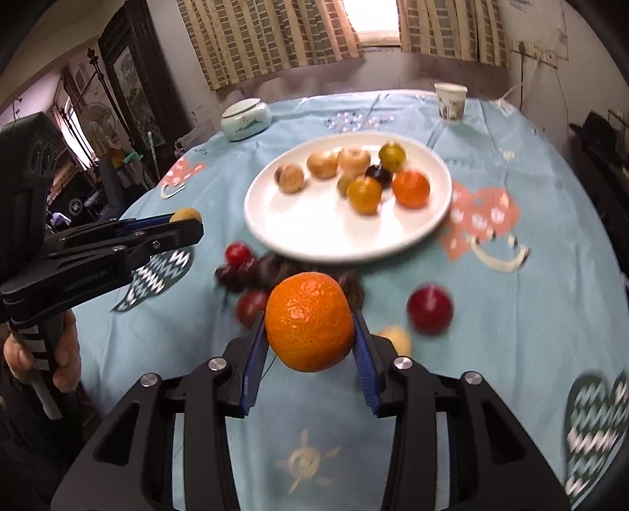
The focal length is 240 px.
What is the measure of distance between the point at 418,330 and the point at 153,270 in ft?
1.182

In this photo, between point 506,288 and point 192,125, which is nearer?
point 506,288

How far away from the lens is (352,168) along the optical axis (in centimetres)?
30.4

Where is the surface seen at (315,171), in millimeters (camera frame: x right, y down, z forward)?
(6, -119, 318)

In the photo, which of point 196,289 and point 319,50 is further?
point 319,50

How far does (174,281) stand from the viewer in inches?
11.17

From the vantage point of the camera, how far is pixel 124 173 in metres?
2.218

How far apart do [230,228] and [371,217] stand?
0.189 m

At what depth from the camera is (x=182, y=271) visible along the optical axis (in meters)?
0.294

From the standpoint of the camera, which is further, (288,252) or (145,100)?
(145,100)

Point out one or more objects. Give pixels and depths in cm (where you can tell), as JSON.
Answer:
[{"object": "red fruits", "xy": [244, 271], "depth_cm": 23.2}, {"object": "yellow fruit", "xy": [397, 340]}, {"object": "plate", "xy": [315, 236], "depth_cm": 26.5}, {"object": "red plum", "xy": [429, 309], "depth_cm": 15.7}]

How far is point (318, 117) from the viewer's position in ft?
1.722

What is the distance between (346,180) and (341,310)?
0.213 meters

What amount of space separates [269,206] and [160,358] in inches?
9.20

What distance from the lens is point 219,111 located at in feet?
4.238

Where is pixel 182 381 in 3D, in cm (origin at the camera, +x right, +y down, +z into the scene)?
(-4.5, 4.3, 6.8)

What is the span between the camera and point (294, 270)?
0.226 metres

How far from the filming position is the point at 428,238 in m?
0.233
